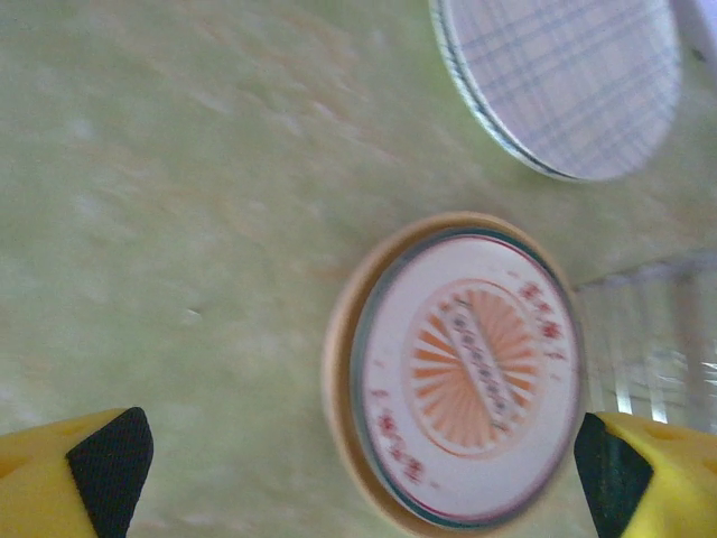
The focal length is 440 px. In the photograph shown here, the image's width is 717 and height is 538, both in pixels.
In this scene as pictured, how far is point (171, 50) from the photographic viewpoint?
0.249 m

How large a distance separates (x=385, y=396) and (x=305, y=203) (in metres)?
0.125

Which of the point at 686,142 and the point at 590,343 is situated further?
the point at 686,142

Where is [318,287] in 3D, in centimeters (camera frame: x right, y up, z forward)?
(-2.5, -1.2, 27.3)

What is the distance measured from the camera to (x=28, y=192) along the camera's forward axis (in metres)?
0.218

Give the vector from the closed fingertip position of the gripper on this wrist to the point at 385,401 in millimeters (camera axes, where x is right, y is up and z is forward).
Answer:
(15, -47, 157)

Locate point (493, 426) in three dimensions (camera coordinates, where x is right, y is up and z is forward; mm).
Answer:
(90, -105, 291)

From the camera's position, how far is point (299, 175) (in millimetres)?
273

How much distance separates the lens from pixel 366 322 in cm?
24.7

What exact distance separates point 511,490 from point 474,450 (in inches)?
1.37

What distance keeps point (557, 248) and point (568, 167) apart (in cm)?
6.3

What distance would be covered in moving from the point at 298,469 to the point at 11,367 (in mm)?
158

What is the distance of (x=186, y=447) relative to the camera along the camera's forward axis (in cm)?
23.7

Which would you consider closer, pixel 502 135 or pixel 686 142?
pixel 502 135

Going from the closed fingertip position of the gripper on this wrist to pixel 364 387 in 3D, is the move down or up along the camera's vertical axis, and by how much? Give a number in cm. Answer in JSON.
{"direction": "down", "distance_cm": 3.6}

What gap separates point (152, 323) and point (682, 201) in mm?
474

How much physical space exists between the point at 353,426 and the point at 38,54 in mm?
253

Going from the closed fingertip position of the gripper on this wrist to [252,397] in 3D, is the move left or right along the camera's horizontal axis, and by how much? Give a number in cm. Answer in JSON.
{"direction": "left", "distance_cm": 6.2}

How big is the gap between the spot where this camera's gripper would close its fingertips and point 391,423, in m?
0.168

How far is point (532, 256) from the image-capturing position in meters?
0.311

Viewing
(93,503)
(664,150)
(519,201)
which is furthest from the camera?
(664,150)

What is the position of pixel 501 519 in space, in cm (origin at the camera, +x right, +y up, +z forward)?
(8.7, -15.4, 26.7)

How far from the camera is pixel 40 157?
22.1cm

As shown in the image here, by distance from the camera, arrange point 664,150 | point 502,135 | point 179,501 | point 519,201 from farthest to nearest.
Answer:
1. point 664,150
2. point 519,201
3. point 502,135
4. point 179,501

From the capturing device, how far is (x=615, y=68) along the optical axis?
0.376m

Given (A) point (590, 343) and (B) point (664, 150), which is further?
(B) point (664, 150)

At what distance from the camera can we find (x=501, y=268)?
0.303m
